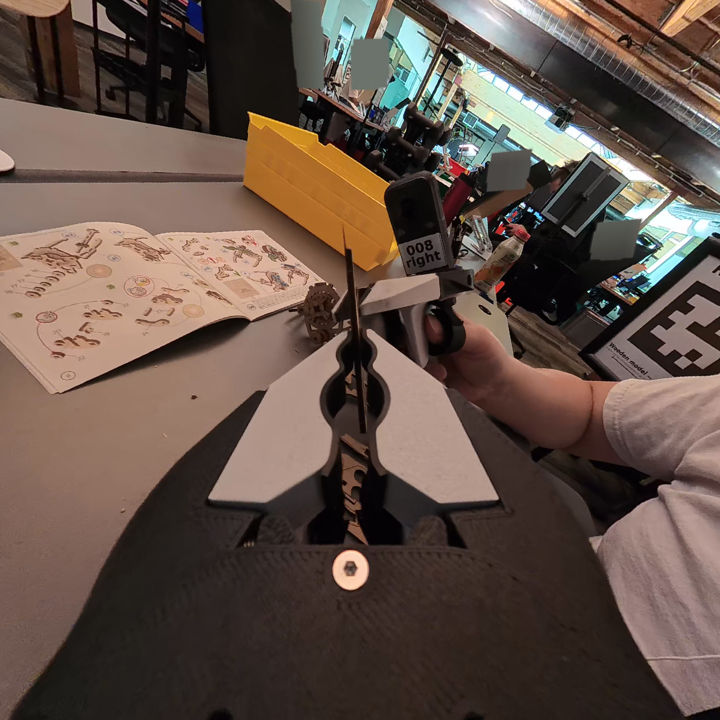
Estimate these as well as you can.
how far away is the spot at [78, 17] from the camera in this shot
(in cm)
319.8 cm.

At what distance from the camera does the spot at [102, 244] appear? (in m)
0.246 m.

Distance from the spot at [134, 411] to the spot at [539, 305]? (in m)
2.353 m.

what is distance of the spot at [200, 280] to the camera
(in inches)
10.9 in.

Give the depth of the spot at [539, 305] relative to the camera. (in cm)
205.9 cm.

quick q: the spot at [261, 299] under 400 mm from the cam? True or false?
True.

